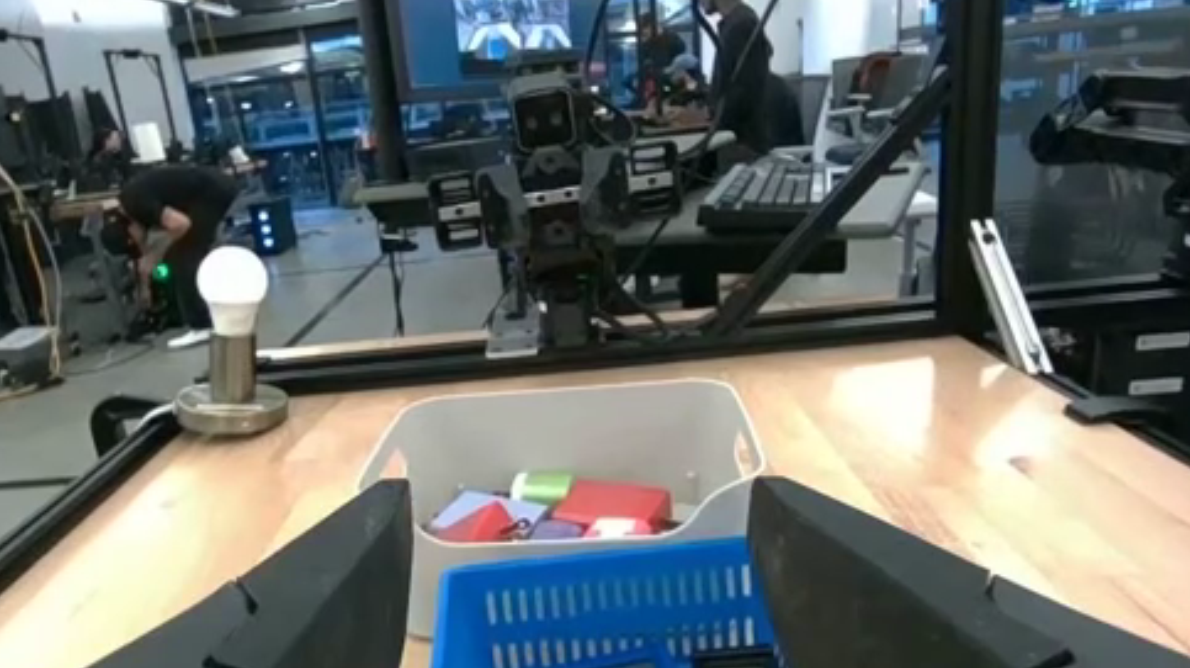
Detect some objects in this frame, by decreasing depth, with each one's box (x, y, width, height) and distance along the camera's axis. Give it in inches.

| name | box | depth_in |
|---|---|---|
| black computer monitor | [27, 91, 57, 69] | 165.9 |
| black keyboard | [697, 158, 133, 74] | 39.2 |
| light bulb lamp | [175, 246, 113, 190] | 26.5 |
| white plastic bin | [357, 380, 407, 258] | 18.8 |
| green roll | [510, 471, 64, 34] | 18.7 |
| red block | [549, 478, 124, 49] | 17.6 |
| red block | [436, 500, 79, 42] | 16.2 |

